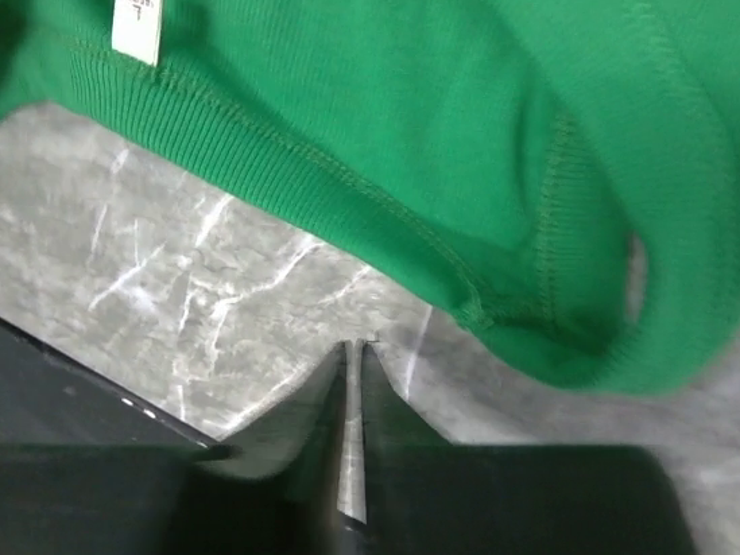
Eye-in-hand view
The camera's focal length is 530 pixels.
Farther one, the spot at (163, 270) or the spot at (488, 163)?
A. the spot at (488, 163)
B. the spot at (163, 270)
B. the spot at (163, 270)
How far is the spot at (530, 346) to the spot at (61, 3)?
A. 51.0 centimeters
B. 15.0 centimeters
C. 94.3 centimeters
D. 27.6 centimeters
B. 15.0 centimeters
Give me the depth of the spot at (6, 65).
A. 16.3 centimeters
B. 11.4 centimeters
A. 16.3 centimeters
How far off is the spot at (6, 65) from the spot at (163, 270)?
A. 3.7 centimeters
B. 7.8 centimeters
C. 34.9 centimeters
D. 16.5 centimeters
B. 7.8 centimeters
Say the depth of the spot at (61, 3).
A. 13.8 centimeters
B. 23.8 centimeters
A. 13.8 centimeters
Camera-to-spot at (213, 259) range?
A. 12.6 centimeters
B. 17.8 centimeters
B. 17.8 centimeters
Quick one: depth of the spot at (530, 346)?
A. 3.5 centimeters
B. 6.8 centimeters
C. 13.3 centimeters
C. 13.3 centimeters
